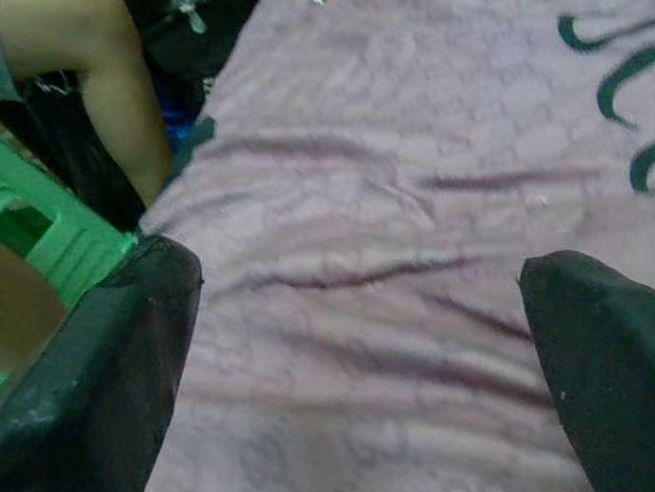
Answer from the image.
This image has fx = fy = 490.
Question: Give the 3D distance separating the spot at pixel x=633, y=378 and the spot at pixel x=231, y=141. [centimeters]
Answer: 26.8 centimeters.

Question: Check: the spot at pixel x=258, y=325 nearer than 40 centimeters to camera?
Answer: Yes.

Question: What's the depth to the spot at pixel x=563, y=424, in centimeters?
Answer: 8.6 centimeters.

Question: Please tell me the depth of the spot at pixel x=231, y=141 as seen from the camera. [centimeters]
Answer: 30.0 centimeters.

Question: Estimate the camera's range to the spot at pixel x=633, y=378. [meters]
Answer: 0.066 meters.

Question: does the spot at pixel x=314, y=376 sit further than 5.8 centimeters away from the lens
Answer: Yes.

